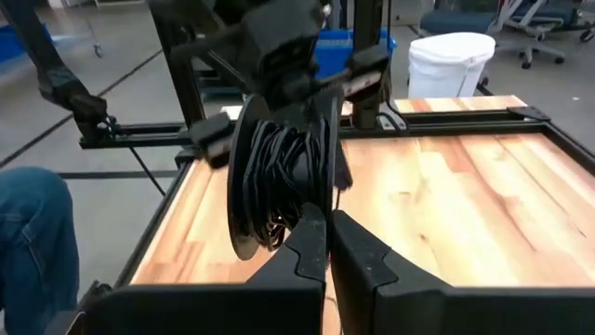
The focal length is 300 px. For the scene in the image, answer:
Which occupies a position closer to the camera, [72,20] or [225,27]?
[225,27]

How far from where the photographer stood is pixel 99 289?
359 mm

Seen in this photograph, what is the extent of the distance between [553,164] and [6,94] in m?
4.342

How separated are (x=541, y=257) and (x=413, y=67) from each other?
147.4 centimetres

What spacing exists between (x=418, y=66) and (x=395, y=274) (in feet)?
5.828

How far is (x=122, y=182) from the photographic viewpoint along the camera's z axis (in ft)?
6.020

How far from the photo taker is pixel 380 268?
64mm

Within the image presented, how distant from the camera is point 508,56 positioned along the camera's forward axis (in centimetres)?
314.7

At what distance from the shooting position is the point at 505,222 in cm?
43.9

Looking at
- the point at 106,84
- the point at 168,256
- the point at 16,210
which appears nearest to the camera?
the point at 168,256

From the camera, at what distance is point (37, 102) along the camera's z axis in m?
2.840

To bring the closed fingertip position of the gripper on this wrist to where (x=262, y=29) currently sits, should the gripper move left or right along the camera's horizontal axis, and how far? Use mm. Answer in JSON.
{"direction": "left", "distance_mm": 35}

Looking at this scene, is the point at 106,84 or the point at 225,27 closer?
the point at 225,27

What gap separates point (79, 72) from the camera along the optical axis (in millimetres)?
3406

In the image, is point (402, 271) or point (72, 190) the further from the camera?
point (72, 190)

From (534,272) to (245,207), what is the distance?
42.2cm

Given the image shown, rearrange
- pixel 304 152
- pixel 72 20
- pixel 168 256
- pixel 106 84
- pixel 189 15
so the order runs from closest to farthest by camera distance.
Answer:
pixel 304 152, pixel 189 15, pixel 168 256, pixel 106 84, pixel 72 20

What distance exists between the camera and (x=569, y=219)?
17.16 inches

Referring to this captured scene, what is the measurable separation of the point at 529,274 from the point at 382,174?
9.91 inches

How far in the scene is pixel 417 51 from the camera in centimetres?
159.7

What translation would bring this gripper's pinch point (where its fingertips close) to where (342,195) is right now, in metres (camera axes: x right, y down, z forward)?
(0.063, 0.027, 0.397)

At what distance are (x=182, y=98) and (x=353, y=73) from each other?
442 millimetres

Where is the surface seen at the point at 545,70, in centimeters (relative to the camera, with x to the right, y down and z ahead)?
(231.9, -92.8, 279.8)

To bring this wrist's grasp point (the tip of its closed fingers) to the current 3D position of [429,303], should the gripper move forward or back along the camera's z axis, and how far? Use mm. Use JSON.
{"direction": "back", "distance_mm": 68}

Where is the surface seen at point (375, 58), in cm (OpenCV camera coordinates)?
(6.5, -9.4, 25.5)

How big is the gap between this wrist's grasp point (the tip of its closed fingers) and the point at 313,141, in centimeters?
3.2

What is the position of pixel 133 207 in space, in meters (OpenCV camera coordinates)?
(-0.925, 0.213, 1.667)
